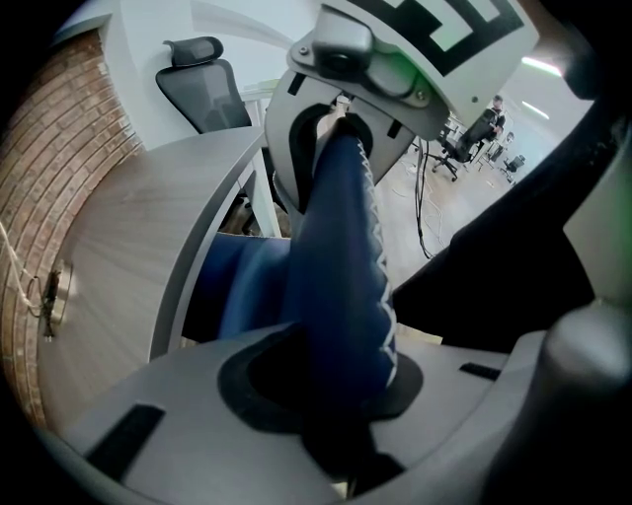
The distance from the camera to pixel (424, 257) exceeds that to pixel (360, 237) by 0.90 m.
The vector from pixel (204, 247) to pixel (405, 241) has a length of 1.21 m.
From the lens, pixel (405, 241) is about 1.05 m away.
The photo places pixel (383, 127) at a depth of 0.07 m.
Of pixel (363, 117) and pixel (233, 211), the more remote from the camera is pixel (233, 211).
As far as I can tell, pixel (204, 247) is 0.18 m from the camera.
distance from pixel (363, 117) to pixel (360, 237) is roughly 0.08 m
The distance separating pixel (424, 257) and pixel (383, 127) is roughly 1.20 m.
